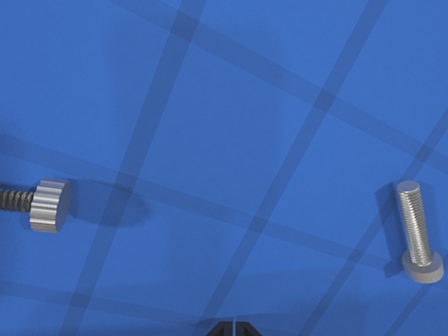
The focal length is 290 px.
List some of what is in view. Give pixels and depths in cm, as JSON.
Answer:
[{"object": "bolt", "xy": [417, 237], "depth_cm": 8.9}]

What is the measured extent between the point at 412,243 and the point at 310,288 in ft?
0.12

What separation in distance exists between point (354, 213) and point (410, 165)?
0.02m

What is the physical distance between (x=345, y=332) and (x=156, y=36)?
0.12 metres

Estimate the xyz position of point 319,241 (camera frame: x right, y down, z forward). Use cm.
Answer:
(3.1, 2.4, 9.3)

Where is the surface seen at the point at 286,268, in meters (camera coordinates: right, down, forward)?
(0.020, 0.033, 0.094)

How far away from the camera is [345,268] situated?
99 mm

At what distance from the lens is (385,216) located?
94mm

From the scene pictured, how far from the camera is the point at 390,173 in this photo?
0.09 m

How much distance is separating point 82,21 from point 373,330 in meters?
0.14

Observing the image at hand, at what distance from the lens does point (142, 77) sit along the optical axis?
0.216 feet

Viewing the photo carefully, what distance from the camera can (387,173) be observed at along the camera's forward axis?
0.09 m

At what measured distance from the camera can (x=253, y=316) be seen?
0.323 feet

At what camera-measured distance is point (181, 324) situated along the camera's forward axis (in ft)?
0.31

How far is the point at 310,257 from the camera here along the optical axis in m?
0.09
